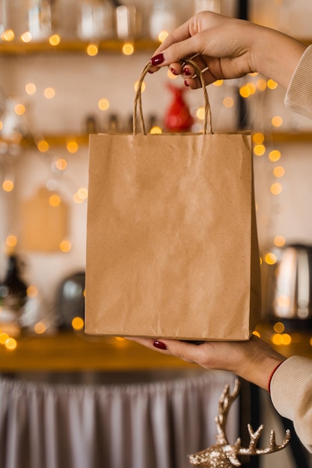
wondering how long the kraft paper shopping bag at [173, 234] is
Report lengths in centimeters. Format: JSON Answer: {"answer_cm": 31.1}
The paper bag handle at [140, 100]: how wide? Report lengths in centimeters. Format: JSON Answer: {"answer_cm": 8.8}
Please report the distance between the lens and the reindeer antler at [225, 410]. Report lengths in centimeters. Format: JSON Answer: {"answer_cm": 111.3}
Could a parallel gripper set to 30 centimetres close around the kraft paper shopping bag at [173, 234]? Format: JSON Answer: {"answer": true}
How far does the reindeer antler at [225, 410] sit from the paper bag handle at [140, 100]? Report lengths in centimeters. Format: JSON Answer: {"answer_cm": 42.2}
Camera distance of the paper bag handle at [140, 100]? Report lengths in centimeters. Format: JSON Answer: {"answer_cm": 95.8}
